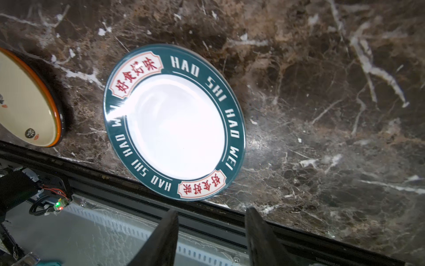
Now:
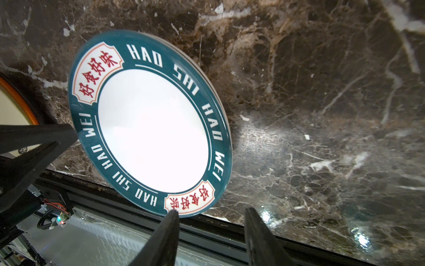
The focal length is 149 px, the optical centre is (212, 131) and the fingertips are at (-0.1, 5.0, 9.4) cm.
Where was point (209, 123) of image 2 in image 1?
[228, 124]
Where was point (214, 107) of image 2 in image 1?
[236, 112]
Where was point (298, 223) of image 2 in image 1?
[286, 208]
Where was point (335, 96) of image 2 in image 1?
[322, 112]
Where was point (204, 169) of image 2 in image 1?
[218, 160]
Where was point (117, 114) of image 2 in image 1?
[145, 109]
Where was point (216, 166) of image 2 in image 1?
[229, 158]
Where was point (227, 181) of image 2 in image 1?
[238, 170]
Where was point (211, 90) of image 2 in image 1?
[235, 99]
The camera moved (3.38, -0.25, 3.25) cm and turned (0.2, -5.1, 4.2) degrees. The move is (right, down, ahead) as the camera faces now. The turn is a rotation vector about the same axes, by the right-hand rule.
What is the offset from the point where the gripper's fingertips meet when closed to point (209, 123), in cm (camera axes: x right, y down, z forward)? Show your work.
Same point in image 1: (228, 124)
Lens distortion: small
Corrected for the turn = (228, 124) rotated by (-0.2, 5.1, -4.2) degrees = (241, 123)
Shift in x = 241 − 209 = 32 px
Pixels from centre = 241 − 212 = 29 px
Depth = (focal length × move right − pixels from centre × move ahead) ÷ shift = (149 × 3.38 − 29 × 3.25) ÷ 32 = (503.62 − 94.25) ÷ 32 = 409.37 ÷ 32 = 12.8 cm
Right of the camera = (x − centre x) × depth ÷ focal length = (209 − 212) × 12.8 ÷ 149 = -0.3 cm
Down from the camera = (y − centre y) × depth ÷ focal length = (123 − 131) × 12.8 ÷ 149 = -0.7 cm
Offset = (right, down, depth) − fingertips = (-0.3, -0.7, 12.8) − (-0.1, 5.0, 9.4) = (-0.2, -5.7, 3.4) cm
If I closed now, would that point be between the fingertips? no
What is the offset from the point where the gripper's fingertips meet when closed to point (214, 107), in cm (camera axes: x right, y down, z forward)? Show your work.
Same point in image 1: (236, 112)
Lens distortion: small
Corrected for the turn = (236, 112) rotated by (-0.2, 5.1, -4.2) degrees = (248, 110)
Shift in x = 248 − 214 = 34 px
Pixels from centre = 248 − 212 = 36 px
Depth = (focal length × move right − pixels from centre × move ahead) ÷ shift = (149 × 3.38 − 36 × 3.25) ÷ 34 = (503.62 − 117) ÷ 34 = 386.62 ÷ 34 = 11.4 cm
Right of the camera = (x − centre x) × depth ÷ focal length = (214 − 212) × 11.4 ÷ 149 = 0.2 cm
Down from the camera = (y − centre y) × depth ÷ focal length = (107 − 131) × 11.4 ÷ 149 = -1.8 cm
Offset = (right, down, depth) − fingertips = (0.2, -1.8, 11.4) − (-0.1, 5.0, 9.4) = (0.3, -6.8, 2.0) cm
If I closed now, would that point be between the fingertips? no
